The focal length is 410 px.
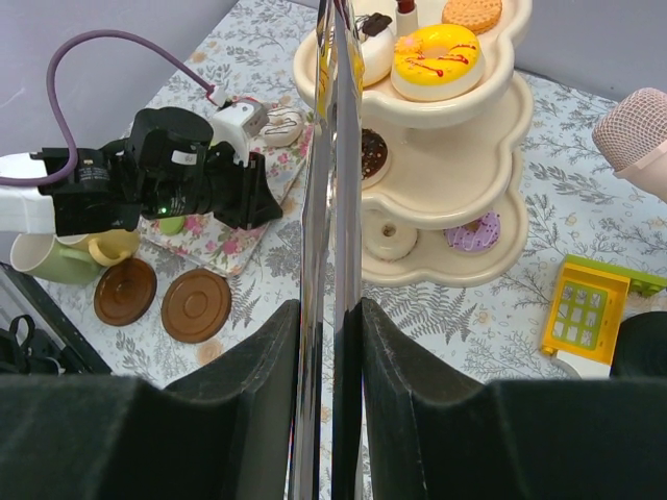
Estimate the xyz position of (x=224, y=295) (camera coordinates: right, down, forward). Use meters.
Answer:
(-0.156, 0.058, 0.583)

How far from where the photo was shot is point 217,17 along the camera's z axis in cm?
87.5

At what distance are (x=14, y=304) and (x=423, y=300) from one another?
2.307ft

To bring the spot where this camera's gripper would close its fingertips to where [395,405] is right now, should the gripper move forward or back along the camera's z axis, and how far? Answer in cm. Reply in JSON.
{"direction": "back", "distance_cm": 8.6}

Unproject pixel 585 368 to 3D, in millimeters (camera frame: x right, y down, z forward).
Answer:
(251, 113, 404)

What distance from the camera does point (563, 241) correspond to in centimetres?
48.9

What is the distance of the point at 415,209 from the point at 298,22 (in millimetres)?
562

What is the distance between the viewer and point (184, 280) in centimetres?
60.9

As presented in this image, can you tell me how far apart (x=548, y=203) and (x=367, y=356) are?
0.484 m

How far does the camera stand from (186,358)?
572 millimetres

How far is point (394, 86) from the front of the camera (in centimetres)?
31.2

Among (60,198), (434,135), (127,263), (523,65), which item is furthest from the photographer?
(127,263)

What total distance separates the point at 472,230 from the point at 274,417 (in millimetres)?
448

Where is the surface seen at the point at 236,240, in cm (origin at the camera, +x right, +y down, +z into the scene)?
(-14.8, -2.2, 62.0)

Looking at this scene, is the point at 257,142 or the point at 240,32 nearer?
the point at 257,142

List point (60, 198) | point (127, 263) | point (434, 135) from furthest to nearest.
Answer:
1. point (127, 263)
2. point (434, 135)
3. point (60, 198)

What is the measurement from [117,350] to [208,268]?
0.185 meters

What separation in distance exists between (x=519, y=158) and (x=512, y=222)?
0.282ft

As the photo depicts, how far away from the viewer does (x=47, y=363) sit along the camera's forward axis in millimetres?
601

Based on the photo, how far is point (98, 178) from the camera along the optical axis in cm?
38.8

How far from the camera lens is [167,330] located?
0.584 meters

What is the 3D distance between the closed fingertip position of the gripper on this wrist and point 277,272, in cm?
44.0

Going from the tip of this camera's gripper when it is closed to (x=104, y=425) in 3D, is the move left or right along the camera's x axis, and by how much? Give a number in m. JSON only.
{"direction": "left", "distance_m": 0.017}

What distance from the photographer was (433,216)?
1.261 ft

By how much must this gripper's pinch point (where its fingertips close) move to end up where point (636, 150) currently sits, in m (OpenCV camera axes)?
(0.172, -0.078, 0.079)

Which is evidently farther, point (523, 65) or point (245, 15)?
point (245, 15)
